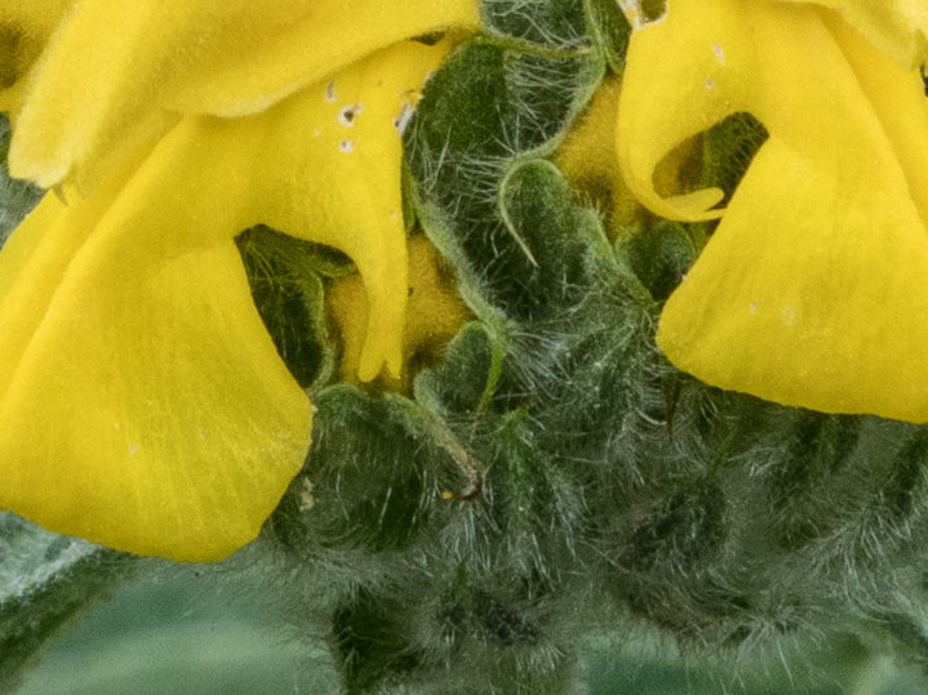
Input: distance camera the yellow flower at pixel 822,59
In cm, please.
Output: 10.2
Input: how wide would u say the yellow inner flower part at pixel 176,320 is
In cm, please.
Output: 1.3
Input: Tell me the distance from the viewpoint to the yellow inner flower part at pixel 176,320. In cm, please.
Output: 10.3
Input: How long is the yellow inner flower part at pixel 176,320, measured along its longest visible side? In cm, please.
Output: 2.3
Input: What's the length of the vector from the yellow inner flower part at pixel 176,320 to the yellow flower at pixel 822,59? In cm, please.
Output: 2.5
